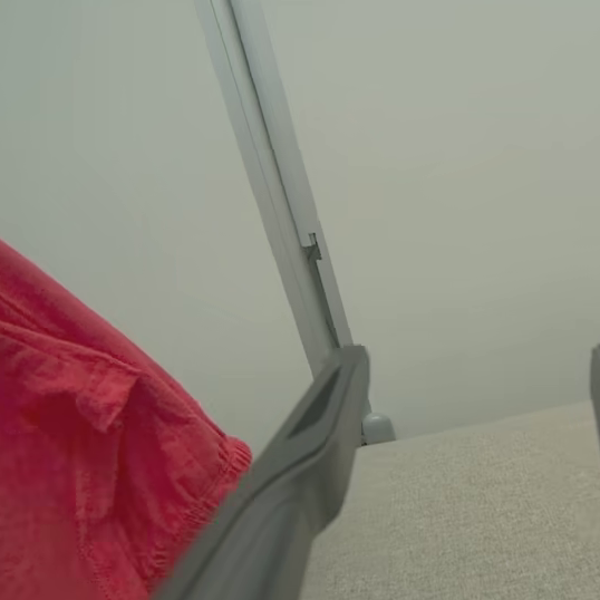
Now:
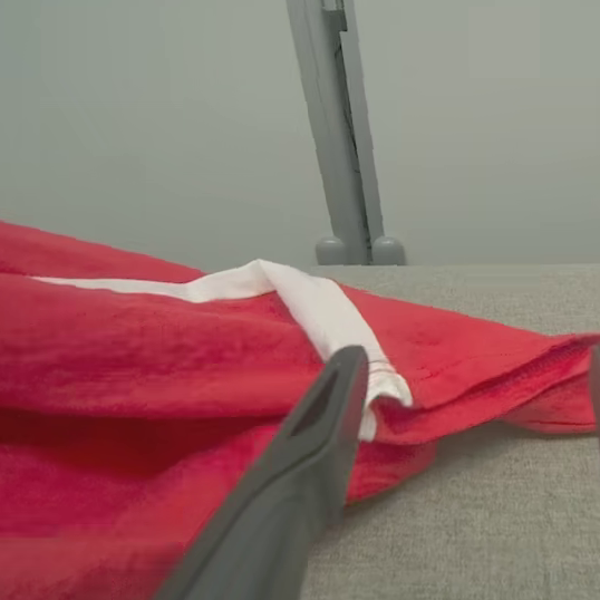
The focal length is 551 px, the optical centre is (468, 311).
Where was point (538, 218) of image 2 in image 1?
[501, 372]
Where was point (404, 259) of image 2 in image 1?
[393, 433]
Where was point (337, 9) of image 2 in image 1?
[312, 245]
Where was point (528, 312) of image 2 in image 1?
[504, 461]
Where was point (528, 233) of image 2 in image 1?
[496, 387]
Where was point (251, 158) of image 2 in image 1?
[250, 369]
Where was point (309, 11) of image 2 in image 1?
[288, 245]
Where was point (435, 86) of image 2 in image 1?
[398, 285]
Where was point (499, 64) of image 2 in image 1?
[445, 261]
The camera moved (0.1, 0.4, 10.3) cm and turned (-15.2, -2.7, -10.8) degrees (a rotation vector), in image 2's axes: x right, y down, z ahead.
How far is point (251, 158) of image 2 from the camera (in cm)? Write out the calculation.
Match in image 1: (250, 369)
Lens distortion: small
With the camera's turn undone = (250, 369) rotated by (15.2, 2.7, 10.8) degrees = (283, 183)
Disparity in x = 283 - 251 = 32 px
Pixels from centre = 283 - 468 = -185 px
Depth = (focal length * move right - pixels from centre * move ahead) / disparity = (551 * 0.1 - (-185) * 10.3) / 32 = (55.1 - (-1905.5)) / 32 = 1960.6 / 32 = 61.3 cm
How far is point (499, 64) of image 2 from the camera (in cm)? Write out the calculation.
Match in image 1: (445, 261)
Lens distortion: small
With the camera's turn undone = (445, 261) rotated by (15.2, 2.7, 10.8) degrees = (495, 106)
Disparity in y = 106 - 64 = 42 px
Pixels from centre = 106 - 311 = -205 px
Depth = (focal length * move down - pixels from centre * move ahead) / disparity = (551 * 0.4 - (-205) * 10.3) / 42 = (220.4 - (-2111.5)) / 42 = 2331.9 / 42 = 55.5 cm
